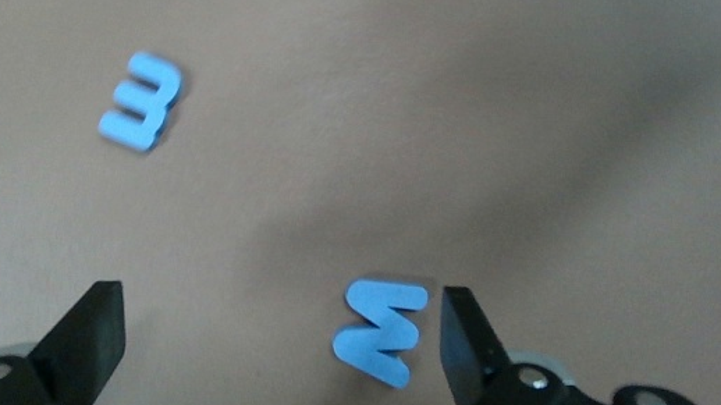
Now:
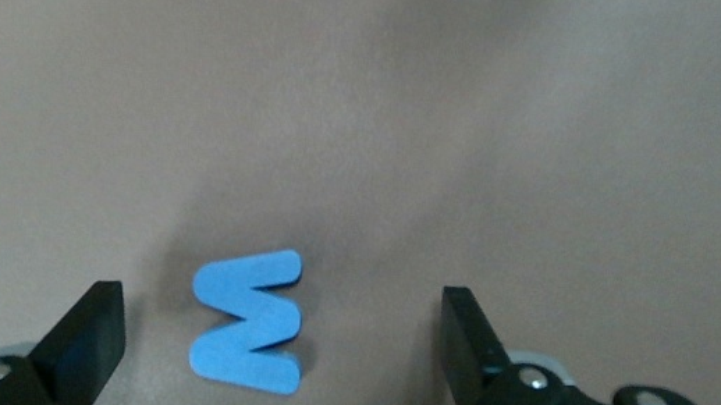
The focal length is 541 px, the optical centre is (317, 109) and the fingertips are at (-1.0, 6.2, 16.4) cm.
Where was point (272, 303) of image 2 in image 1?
[401, 322]
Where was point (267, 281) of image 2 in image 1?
[402, 305]
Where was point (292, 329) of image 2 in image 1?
[411, 344]
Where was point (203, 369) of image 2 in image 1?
[342, 354]
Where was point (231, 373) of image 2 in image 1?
[362, 363]
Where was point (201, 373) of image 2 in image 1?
[339, 356]
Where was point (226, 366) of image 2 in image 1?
[359, 357]
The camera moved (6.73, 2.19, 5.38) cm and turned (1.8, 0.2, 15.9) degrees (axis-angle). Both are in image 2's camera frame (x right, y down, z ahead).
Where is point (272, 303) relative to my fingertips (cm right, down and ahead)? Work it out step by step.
In image 1: (401, 322)
Lens distortion: small
Corrected for the turn = (401, 322) rotated by (-1.8, -0.2, -15.9) degrees = (458, 310)
Disparity in x = 458 - 272 = 186 px
Pixels from centre = 458 - 317 = 141 px
Depth = (focal length × move right - pixels from centre × move ahead) / disparity = (541 × 6.73 - 141 × 5.38) / 186 = (3640.93 - 758.58) / 186 = 2882.35 / 186 = 15.5 cm
Right of the camera = (x - centre x) × depth / focal length = (272 - 317) × 15.5 / 541 = -1.3 cm
Down from the camera = (y - centre y) × depth / focal length = (303 - 109) × 15.5 / 541 = 5.6 cm
Offset = (right, down, depth) - fingertips = (-1.3, 5.6, 15.5) - (-1.0, 6.2, 16.4) = (-0.3, -0.6, -0.9) cm
Between the fingers? yes
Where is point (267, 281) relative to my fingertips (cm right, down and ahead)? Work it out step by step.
In image 1: (402, 305)
Lens distortion: small
Corrected for the turn = (402, 305) rotated by (-1.8, -0.2, -15.9) degrees = (454, 293)
Disparity in x = 454 - 267 = 187 px
Pixels from centre = 454 - 317 = 137 px
Depth = (focal length × move right - pixels from centre × move ahead) / disparity = (541 × 6.73 - 137 × 5.38) / 187 = (3640.93 - 737.06) / 187 = 2903.87 / 187 = 15.5 cm
Right of the camera = (x - centre x) × depth / focal length = (267 - 317) × 15.5 / 541 = -1.4 cm
Down from the camera = (y - centre y) × depth / focal length = (281 - 109) × 15.5 / 541 = 4.9 cm
Offset = (right, down, depth) - fingertips = (-1.4, 4.9, 15.5) - (-1.0, 6.2, 16.4) = (-0.4, -1.3, -0.9) cm
Between the fingers? maybe
